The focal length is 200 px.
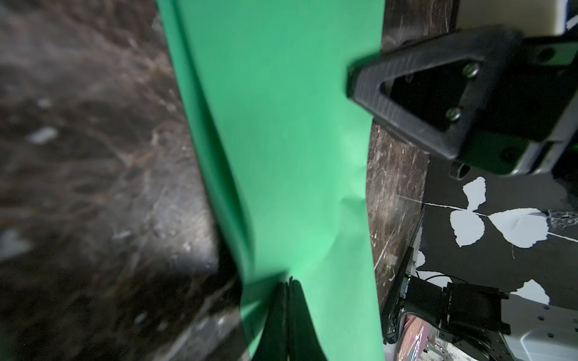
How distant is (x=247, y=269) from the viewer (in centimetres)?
7.1

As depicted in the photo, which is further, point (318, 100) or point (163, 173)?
point (318, 100)

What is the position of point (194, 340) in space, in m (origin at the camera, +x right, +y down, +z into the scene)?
(-0.027, 0.047, 0.061)

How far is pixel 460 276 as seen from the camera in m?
0.621

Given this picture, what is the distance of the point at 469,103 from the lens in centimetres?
9.9

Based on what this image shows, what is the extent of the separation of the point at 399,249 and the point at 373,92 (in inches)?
13.13

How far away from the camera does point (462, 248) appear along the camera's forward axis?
60.1cm

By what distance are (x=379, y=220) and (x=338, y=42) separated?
18.0 centimetres

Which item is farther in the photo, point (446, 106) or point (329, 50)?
point (446, 106)

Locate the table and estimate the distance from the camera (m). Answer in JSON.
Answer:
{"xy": [77, 156], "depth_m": 0.037}

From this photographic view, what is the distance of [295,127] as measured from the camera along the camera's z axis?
73 mm

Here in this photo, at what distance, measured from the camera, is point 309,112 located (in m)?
0.077

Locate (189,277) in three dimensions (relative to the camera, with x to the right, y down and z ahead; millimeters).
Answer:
(-26, 27, 57)

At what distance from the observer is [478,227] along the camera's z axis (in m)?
0.563

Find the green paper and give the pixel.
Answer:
(281, 156)

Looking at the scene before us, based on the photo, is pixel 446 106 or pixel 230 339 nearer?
pixel 230 339

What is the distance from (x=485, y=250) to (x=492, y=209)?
0.117 metres

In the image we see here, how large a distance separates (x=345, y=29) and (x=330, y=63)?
0.018 m

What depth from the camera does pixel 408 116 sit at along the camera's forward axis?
10.1cm
